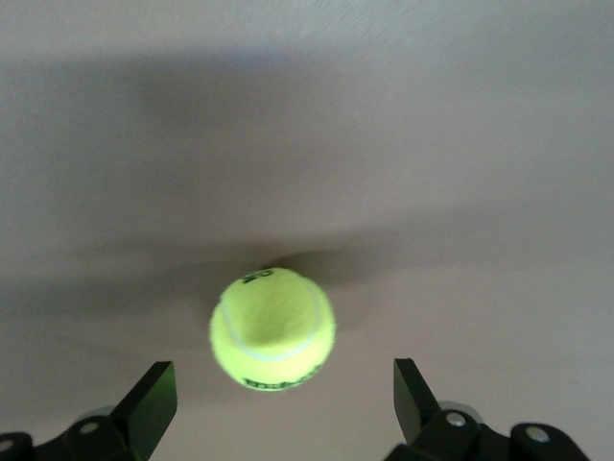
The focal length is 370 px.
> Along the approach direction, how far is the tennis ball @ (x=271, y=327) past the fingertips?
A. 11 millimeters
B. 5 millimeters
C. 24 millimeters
C
